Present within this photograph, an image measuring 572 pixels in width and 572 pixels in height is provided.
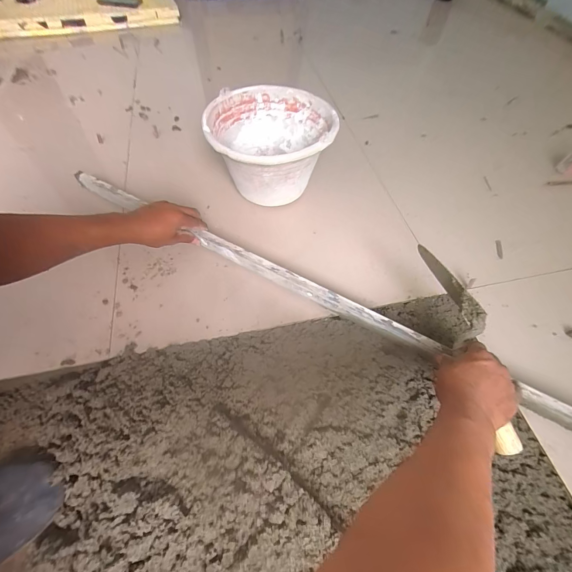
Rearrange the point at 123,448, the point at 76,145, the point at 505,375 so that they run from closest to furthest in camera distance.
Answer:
1. the point at 505,375
2. the point at 123,448
3. the point at 76,145

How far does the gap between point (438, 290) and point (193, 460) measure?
491 mm

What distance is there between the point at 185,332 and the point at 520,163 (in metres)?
0.930

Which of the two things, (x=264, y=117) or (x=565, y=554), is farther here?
(x=264, y=117)

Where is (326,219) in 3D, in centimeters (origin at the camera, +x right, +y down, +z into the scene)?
(8.6, -14.0, 61.7)

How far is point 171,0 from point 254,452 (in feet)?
4.586

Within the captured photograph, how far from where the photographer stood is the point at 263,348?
48.1 cm

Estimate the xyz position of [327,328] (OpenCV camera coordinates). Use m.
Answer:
(0.071, 0.072, 0.503)

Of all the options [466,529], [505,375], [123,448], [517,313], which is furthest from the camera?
[517,313]

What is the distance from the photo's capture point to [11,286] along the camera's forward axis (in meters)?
0.518

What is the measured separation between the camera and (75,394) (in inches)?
17.69

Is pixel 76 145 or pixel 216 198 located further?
pixel 76 145

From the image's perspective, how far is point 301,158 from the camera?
0.507 meters

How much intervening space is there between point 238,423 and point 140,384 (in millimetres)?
159

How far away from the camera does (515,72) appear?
4.648 feet

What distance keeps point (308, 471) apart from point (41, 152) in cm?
110.3

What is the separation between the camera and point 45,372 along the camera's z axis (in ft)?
1.538

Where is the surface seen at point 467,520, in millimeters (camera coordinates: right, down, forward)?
(117, 151, 188)

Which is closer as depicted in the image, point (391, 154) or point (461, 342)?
point (461, 342)

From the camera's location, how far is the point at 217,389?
43.9cm

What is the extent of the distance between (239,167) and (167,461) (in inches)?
18.58

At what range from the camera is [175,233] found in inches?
19.87

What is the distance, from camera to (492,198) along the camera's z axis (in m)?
0.687
